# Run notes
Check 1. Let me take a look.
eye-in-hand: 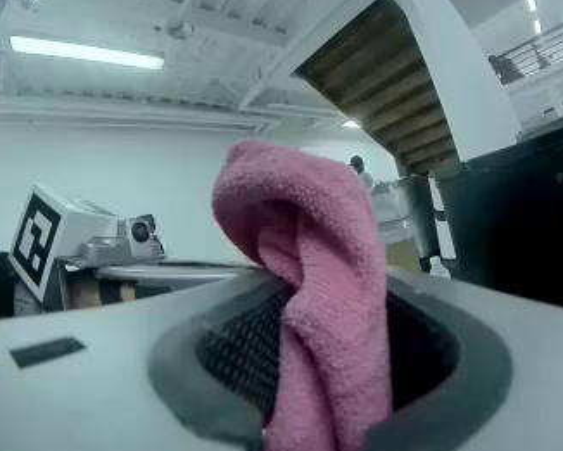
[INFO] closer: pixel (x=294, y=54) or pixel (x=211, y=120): Pixel (x=294, y=54).
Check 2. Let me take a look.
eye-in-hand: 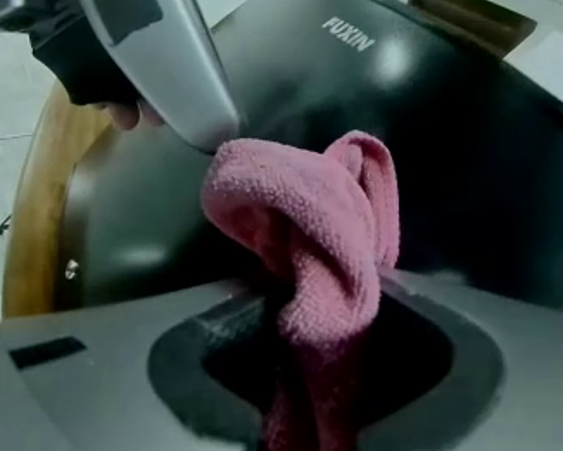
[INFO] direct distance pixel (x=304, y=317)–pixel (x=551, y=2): 6.5 ft.
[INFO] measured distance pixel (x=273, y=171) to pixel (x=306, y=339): 0.2 ft.
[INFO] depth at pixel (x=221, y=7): 7.5 ft.
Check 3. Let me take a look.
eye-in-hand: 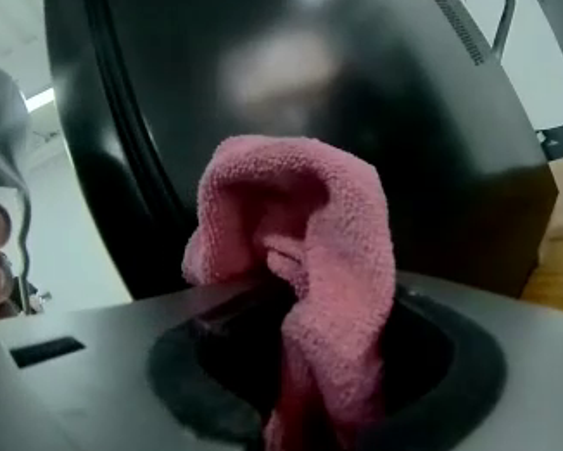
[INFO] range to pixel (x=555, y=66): 1.8 ft.
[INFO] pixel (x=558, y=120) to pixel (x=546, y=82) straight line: 0.6 ft.
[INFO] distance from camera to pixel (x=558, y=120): 2.2 ft.
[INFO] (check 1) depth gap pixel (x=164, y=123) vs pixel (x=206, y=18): 4.0 ft.
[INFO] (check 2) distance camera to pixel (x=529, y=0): 2.4 ft.
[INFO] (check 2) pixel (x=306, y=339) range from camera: 0.3 ft.
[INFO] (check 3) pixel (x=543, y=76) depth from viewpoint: 2.0 ft.
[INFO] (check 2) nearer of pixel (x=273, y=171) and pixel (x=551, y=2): Pixel (x=273, y=171).
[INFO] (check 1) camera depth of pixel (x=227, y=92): 9.6 ft.
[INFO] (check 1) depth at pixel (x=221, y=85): 9.0 ft.
